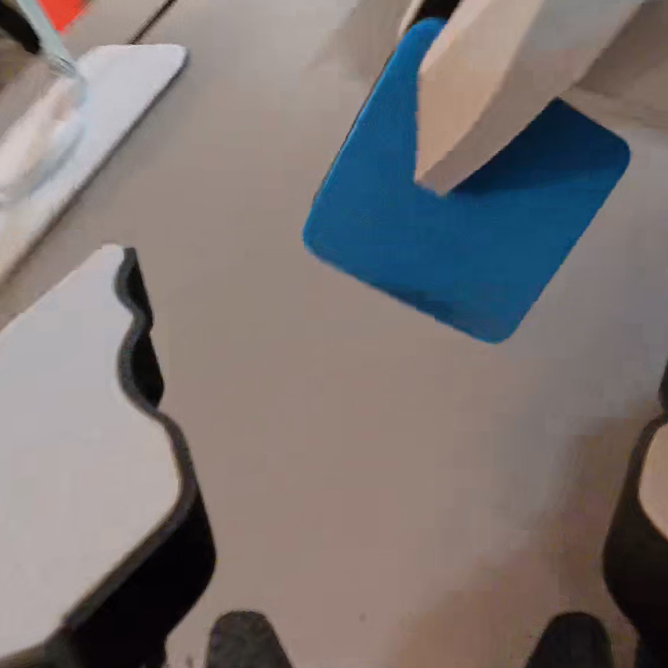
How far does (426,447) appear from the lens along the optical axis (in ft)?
0.636

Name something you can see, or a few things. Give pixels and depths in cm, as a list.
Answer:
- tabletop (316,516): 20.4 cm

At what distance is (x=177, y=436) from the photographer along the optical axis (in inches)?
3.36

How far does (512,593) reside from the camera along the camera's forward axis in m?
0.160

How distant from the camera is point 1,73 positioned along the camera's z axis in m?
3.588

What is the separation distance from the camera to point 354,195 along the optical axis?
0.400ft

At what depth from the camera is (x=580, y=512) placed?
0.523 feet

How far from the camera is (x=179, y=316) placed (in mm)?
297
